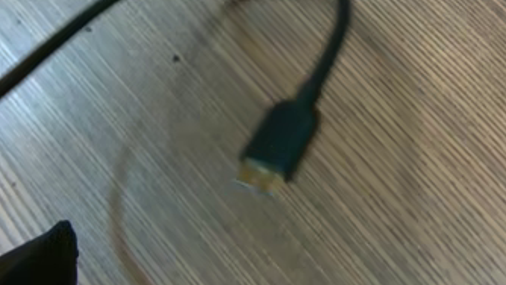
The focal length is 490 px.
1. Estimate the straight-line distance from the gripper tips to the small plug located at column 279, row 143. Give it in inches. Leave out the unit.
5
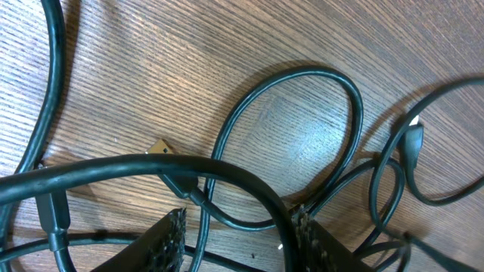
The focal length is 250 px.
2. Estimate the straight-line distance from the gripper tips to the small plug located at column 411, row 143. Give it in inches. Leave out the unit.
6
